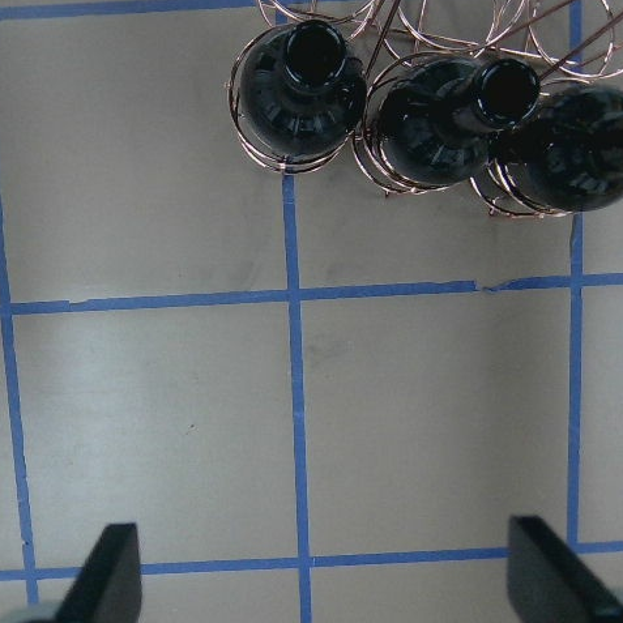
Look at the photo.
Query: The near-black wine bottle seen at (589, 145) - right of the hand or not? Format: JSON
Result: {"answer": true}
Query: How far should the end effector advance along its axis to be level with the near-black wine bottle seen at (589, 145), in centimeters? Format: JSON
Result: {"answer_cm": 16.5}
